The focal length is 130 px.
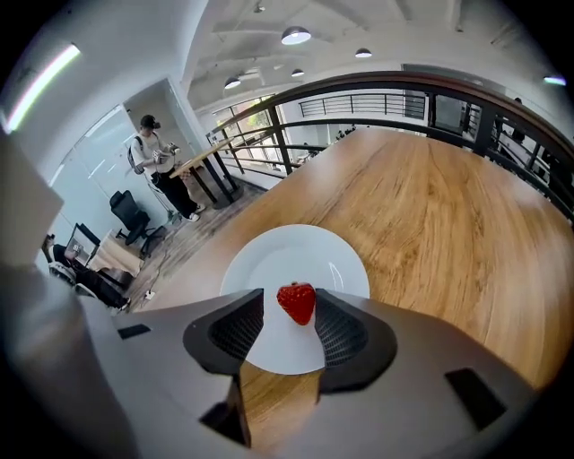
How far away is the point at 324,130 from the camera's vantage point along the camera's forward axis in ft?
17.211

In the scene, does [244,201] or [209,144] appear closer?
[244,201]

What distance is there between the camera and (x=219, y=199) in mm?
1868

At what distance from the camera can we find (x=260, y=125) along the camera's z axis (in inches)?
190.70

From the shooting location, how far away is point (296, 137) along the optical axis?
5.422 metres

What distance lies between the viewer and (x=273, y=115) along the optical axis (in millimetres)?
835

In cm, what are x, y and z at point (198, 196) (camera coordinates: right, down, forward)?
(-172.2, -55.8, 233.5)

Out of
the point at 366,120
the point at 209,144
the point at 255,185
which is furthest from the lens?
the point at 209,144

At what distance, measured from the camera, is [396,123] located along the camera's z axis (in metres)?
0.431

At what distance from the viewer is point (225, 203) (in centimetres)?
173.3

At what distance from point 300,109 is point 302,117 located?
0.393 meters

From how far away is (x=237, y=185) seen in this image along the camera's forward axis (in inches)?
78.96

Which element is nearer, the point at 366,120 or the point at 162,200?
the point at 366,120

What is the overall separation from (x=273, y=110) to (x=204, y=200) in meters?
1.914

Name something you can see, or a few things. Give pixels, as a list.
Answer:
- black railing (465,98)
- white plate (295,253)
- red strawberry (297,301)

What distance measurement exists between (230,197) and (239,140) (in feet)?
12.939

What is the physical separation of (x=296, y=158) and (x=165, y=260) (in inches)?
210.73

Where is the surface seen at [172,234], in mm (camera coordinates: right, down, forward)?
(-1848, 144, 1803)
